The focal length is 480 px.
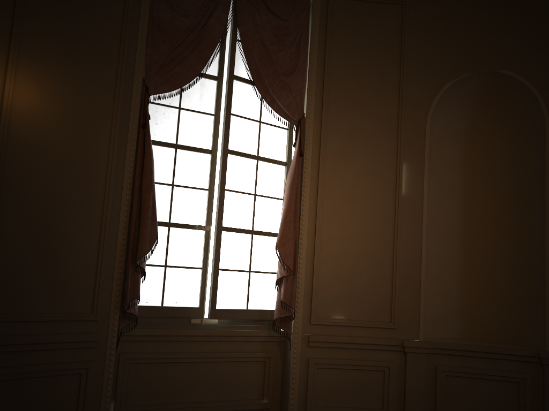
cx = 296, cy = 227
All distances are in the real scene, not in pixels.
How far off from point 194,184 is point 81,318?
1305mm

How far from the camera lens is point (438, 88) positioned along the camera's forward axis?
403 cm

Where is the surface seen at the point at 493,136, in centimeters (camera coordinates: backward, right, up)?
(-431, 179, 82)

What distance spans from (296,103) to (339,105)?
0.37 m

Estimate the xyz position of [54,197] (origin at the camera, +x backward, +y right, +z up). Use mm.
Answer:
(-3001, -1524, 191)

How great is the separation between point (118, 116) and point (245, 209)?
1.17 metres

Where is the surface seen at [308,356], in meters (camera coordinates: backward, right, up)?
(-3.74, 0.10, -1.02)

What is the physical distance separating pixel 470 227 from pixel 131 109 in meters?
3.00

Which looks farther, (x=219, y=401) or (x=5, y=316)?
(x=219, y=401)

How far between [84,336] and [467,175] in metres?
3.41

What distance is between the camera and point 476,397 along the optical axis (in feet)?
12.1

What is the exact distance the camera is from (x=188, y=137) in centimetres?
378

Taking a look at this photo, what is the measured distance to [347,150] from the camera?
13.0 feet

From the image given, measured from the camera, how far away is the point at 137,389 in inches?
137

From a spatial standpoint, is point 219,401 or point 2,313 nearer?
point 2,313

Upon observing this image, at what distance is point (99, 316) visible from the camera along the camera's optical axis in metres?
3.12

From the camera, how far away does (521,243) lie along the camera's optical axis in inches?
159

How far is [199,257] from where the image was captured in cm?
374

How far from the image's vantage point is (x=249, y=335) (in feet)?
12.5

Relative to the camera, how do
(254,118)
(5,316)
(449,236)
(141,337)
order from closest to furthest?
1. (5,316)
2. (141,337)
3. (254,118)
4. (449,236)

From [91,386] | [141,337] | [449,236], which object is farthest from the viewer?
[449,236]

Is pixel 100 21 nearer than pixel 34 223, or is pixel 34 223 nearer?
pixel 34 223

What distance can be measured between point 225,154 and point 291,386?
189 centimetres
